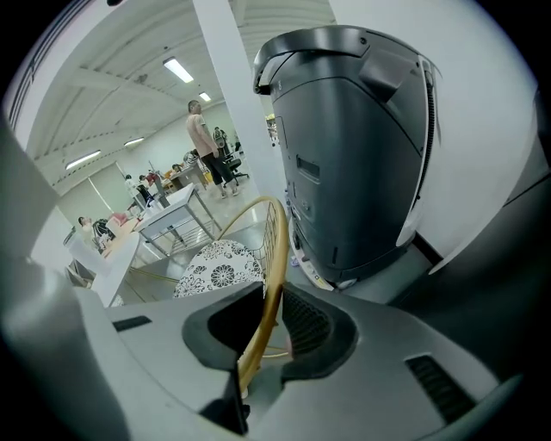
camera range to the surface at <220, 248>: 47.5 cm
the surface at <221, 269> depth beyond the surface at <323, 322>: 37.9 cm
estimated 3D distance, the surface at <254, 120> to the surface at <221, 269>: 79.8 cm
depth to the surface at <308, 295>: 7.8 cm
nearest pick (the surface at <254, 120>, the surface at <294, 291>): the surface at <294, 291>
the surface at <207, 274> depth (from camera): 44.0 cm
